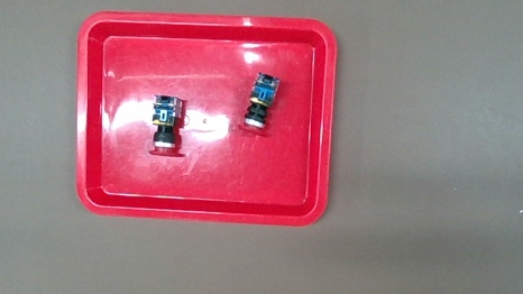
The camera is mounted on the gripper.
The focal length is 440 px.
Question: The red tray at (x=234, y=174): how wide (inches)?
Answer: 13.0 in.

